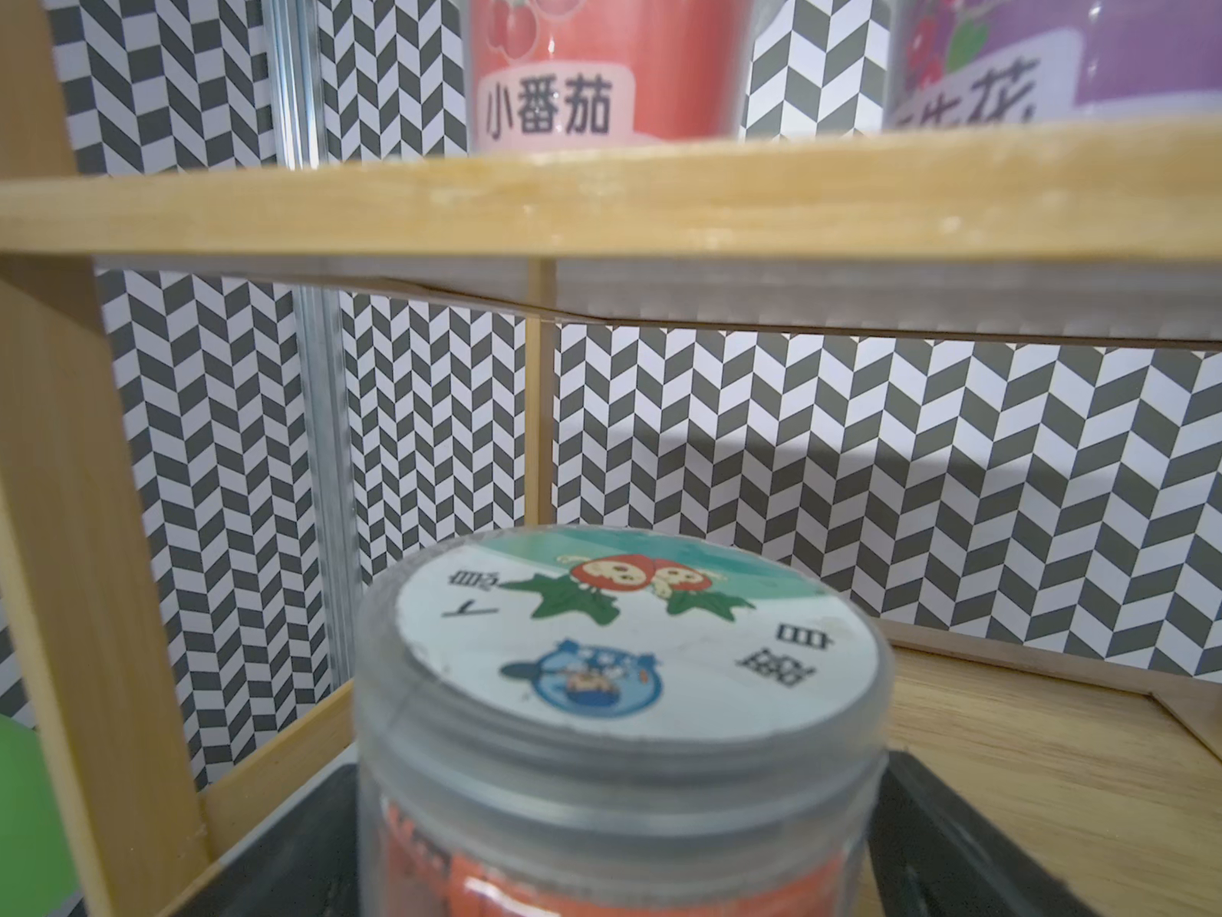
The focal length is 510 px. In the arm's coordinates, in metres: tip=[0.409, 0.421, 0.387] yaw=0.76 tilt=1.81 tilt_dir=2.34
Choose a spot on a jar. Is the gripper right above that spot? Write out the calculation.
Jar: pixel (518, 654)
Where the gripper would land: (596, 777)
Error right in the picture ≈ -0.012 m
Error up in the picture ≈ -0.019 m (measured in the arm's xy plane; from this camera angle, the point appears above the landing spot)
Picture right, in the arm's axes = (cos(yaw), sin(yaw)) = (cos(0.76), sin(0.76)) = (0.725, 0.689)
Picture up, in the arm's axes = (-sin(yaw), cos(yaw)) = (-0.689, 0.725)
Move = error right × picture right + error up × picture up = -0.012 × (0.725, 0.689) + (-0.019) × (-0.689, 0.725) = (0.004, -0.022) m
Target = tip + move = (0.409, 0.421) + (0.004, -0.022) = (0.413, 0.399) m
Length of the move = √(0.004² + (-0.022)²) = 0.022 m
Lined up (within 0.02 m)? 0.022 ≥ 0.02, so no
